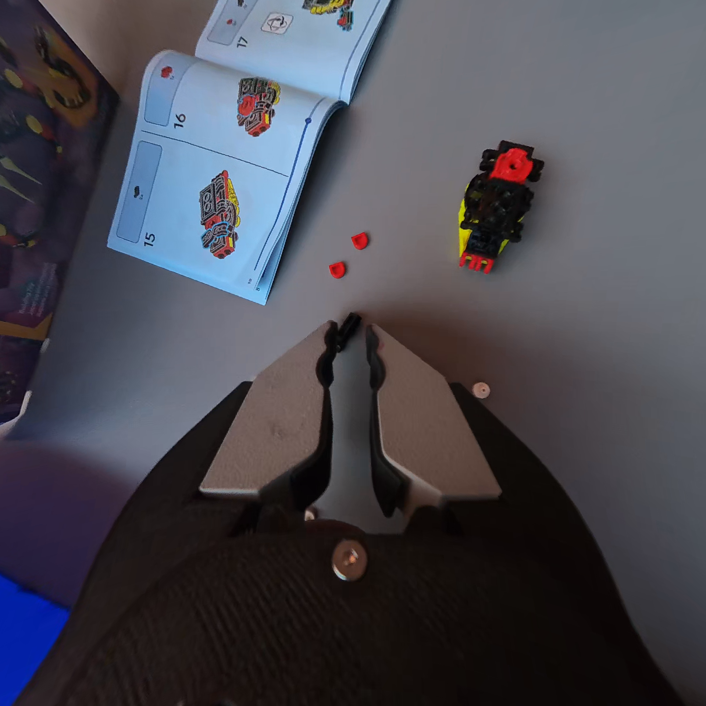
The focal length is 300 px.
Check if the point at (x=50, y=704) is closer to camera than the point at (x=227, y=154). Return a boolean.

True

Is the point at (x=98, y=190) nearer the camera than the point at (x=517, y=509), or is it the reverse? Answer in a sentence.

In the comparison between the point at (x=98, y=190) and the point at (x=517, y=509), the closer to the camera is the point at (x=517, y=509).

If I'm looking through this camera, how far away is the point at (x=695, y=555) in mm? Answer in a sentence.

The z-distance from the camera to the point at (x=695, y=555) is 135 mm.

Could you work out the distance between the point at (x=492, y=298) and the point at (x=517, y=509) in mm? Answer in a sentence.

The real-world distance between the point at (x=492, y=298) and the point at (x=517, y=509) is approximately 120 mm.

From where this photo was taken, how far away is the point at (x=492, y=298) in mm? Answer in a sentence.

From where the picture was taken, the point at (x=492, y=298) is about 156 mm away.

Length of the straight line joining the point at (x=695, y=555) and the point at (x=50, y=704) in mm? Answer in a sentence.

The estimated distance from the point at (x=50, y=704) to the point at (x=695, y=555) is 223 mm.

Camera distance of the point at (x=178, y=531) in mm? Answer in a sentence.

From where the picture was taken, the point at (x=178, y=531) is about 57 mm away.

